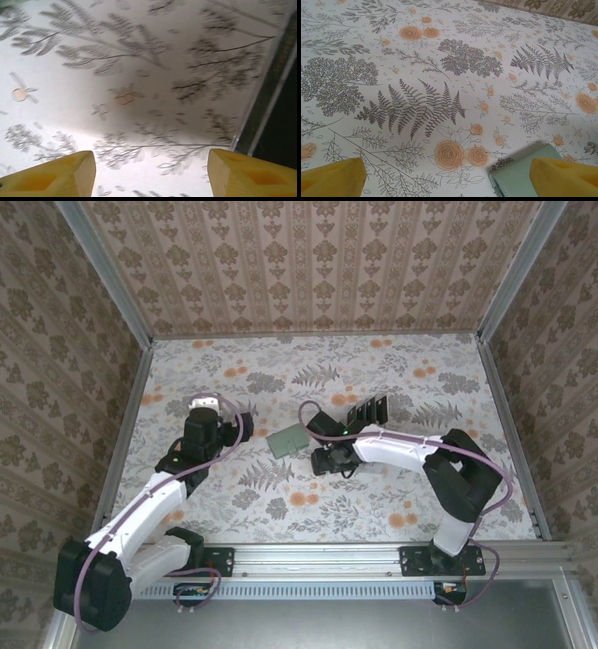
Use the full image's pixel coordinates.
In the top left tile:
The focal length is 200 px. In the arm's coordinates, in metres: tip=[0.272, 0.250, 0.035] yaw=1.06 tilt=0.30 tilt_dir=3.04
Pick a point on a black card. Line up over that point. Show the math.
Black card: at (295, 113)
Spot straight below the gripper: (156, 138)
Offset right in the image ≈ 0.073 m
Offset up in the image ≈ 0.016 m
Image right, in the arm's axes = (cos(yaw), sin(yaw)) = (cos(1.06), sin(1.06)) = (0.489, 0.872)
Image up, in the arm's axes = (-sin(yaw), cos(yaw)) = (-0.872, 0.489)
Move = offset right · image right + offset up · image up = 0.073 · (0.489, 0.872) + 0.016 · (-0.872, 0.489) = (0.022, 0.071) m
New position = tip + move = (0.272, 0.250) + (0.022, 0.071) = (0.294, 0.321) m
Distance to move = √(0.022² + 0.071²) = 0.074 m
Already lined up (within 0.02 m)? 0.074 ≥ 0.02, so no
